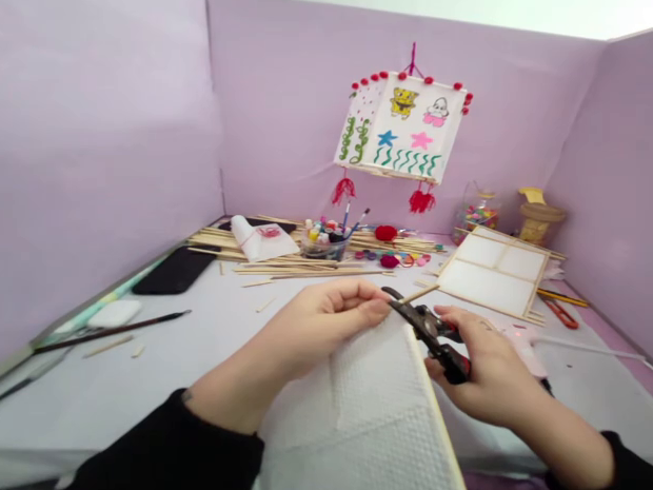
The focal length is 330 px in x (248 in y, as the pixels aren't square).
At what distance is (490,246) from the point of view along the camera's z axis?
63.7 cm

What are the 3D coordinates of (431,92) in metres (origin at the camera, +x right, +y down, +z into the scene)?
(0.161, -0.314, 0.466)

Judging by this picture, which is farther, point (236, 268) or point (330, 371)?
point (236, 268)

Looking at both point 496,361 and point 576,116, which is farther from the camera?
point 576,116

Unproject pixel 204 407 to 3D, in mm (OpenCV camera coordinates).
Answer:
(-73, 135, 244)

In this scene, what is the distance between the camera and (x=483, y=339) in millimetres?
291

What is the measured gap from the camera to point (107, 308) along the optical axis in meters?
0.549

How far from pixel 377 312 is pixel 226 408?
0.124m

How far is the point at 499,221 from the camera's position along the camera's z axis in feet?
2.417

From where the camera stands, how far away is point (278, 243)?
2.335 feet

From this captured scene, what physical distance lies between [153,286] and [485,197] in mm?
676

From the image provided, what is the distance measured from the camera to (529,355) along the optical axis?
0.415 metres

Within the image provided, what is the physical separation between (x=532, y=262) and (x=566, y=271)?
0.088m

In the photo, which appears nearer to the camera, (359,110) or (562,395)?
(562,395)

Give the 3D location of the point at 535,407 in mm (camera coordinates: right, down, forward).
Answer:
(166, 172, 256)

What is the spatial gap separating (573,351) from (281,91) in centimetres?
81.9

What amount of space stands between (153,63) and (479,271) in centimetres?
69.2

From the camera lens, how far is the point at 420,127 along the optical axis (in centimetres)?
48.3

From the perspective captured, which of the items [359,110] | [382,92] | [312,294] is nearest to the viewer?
[312,294]

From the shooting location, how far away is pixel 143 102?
0.519m

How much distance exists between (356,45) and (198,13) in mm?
285

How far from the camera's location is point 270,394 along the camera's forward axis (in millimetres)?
254

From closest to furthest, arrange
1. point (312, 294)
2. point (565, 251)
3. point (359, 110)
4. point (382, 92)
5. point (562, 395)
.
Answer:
point (312, 294), point (562, 395), point (382, 92), point (359, 110), point (565, 251)
